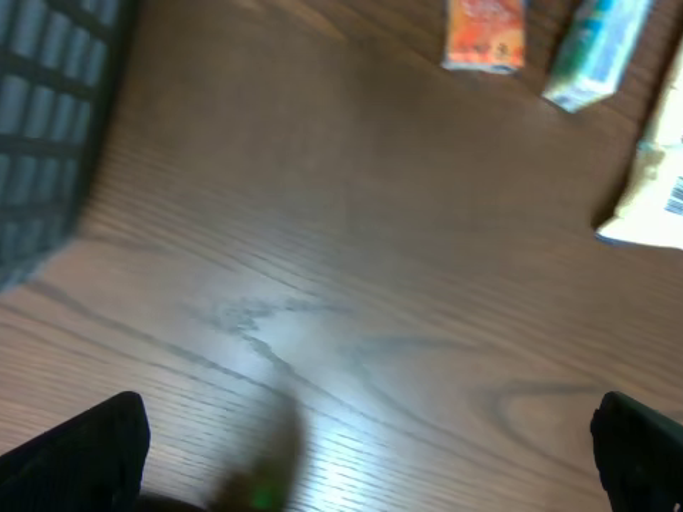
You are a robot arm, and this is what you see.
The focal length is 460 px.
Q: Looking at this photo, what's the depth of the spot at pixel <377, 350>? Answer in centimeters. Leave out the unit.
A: 35.4
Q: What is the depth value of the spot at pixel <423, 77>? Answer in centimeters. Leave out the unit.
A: 32.4
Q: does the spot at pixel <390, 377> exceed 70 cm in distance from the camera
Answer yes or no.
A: no
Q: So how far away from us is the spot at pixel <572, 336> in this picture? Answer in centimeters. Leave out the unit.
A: 34.8
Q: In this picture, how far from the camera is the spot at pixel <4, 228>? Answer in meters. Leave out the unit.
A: 0.244
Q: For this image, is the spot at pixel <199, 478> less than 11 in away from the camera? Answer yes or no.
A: no
